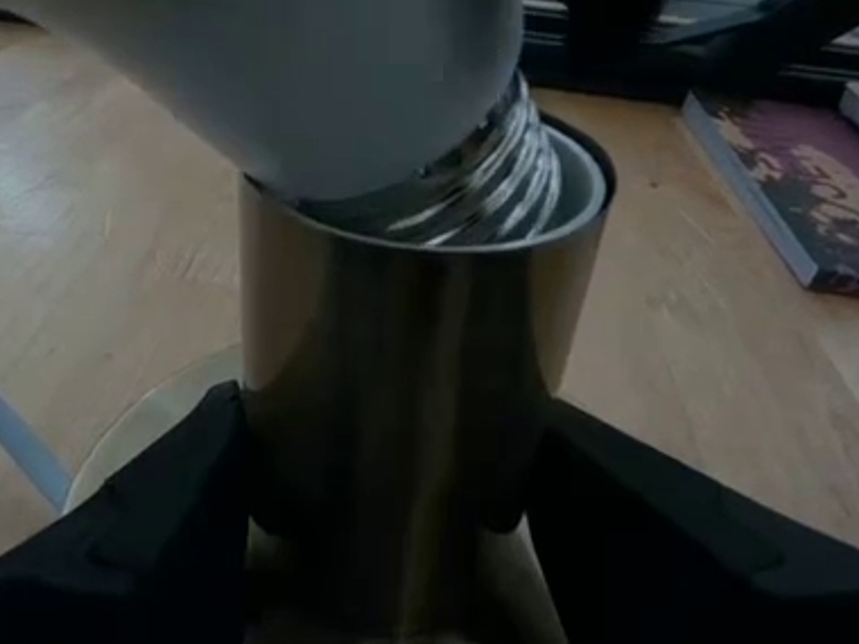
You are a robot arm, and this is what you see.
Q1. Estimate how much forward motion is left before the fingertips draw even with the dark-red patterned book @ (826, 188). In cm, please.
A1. 14.9 centimeters

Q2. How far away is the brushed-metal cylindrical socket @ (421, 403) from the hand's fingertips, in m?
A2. 0.037 meters

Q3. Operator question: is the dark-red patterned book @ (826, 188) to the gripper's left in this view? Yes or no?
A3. no

